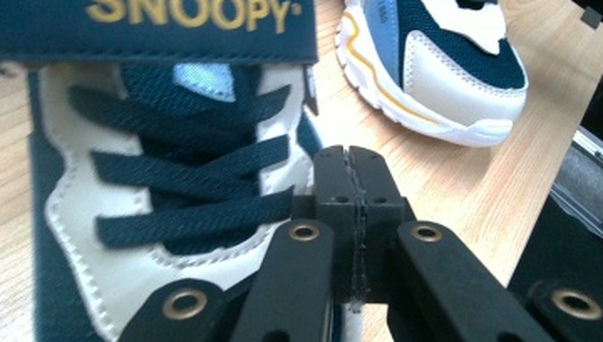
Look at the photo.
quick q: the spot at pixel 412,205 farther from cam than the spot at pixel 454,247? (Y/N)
Y
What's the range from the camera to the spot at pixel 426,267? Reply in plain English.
Somewhere near 6 cm.
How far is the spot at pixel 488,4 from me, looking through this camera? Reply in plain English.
The depth is 19 cm.
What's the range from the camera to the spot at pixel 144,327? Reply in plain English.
The depth is 5 cm.
